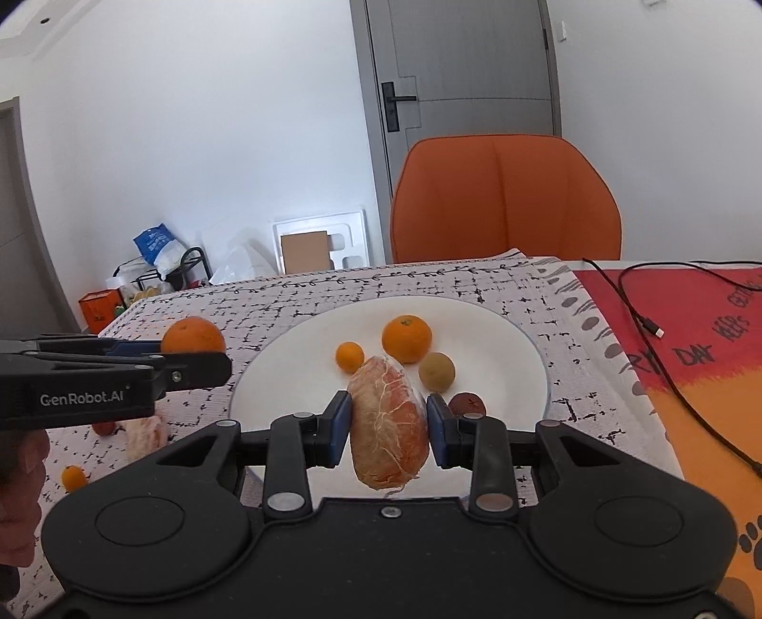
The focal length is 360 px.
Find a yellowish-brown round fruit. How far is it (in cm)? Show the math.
Position in the image: (436, 371)
Edge pixels: (423, 359), (450, 386)
Apparent size = sqrt((450 - 423)**2 + (386 - 359)**2) = 38 px
Physical size ~ 2.6 cm
Distance = focal length * physical size / apparent size = 360 * 2.6 / 38 = 24.6 cm
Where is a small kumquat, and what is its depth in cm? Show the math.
Position in the image: (349, 355)
Edge pixels: (338, 367), (360, 346)
Apparent size = sqrt((360 - 338)**2 + (367 - 346)**2) = 30 px
Physical size ~ 2.4 cm
Distance = focal length * physical size / apparent size = 360 * 2.4 / 30 = 28.8 cm
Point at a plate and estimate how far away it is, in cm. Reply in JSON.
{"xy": [500, 333], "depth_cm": 25.1}
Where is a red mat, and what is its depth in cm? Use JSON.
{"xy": [690, 343], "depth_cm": 25.2}
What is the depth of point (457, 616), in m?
0.033
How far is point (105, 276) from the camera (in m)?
1.892
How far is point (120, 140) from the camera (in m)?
1.449
